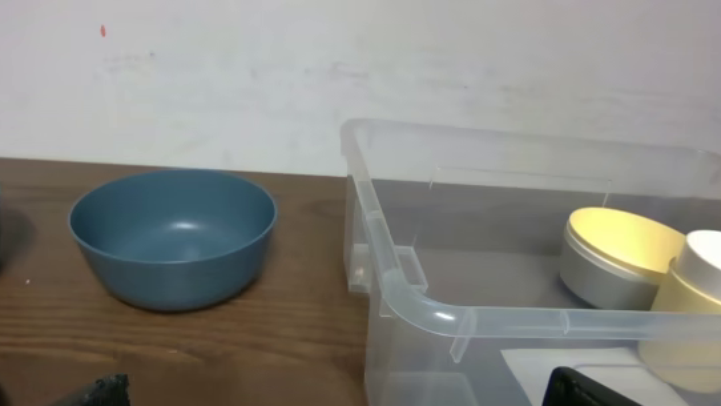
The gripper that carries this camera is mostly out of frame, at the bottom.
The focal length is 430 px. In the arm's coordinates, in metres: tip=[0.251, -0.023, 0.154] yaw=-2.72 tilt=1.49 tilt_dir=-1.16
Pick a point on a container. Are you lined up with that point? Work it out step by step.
Container: at (434, 316)
Where the gripper would land if lowered straight down: below the image
Error right in the image ≈ 0.049 m
Error up in the image ≈ 0.072 m
Image right, in the arm's axes = (cos(yaw), sin(yaw)) = (cos(-2.72), sin(-2.72)) = (-0.912, -0.409)
Image up, in the arm's axes = (-sin(yaw), cos(yaw)) = (0.409, -0.912)
Move = error right × image right + error up × image up = 0.049 × (-0.912, -0.409) + 0.072 × (0.409, -0.912) = (-0.015, -0.086) m
New position = tip + move = (0.251, -0.023) + (-0.015, -0.086) = (0.236, -0.109) m
Length of the move = √((-0.015)² + (-0.086)²) = 0.087 m
Lined up (within 0.02 m)? 0.087 ≥ 0.02, so no
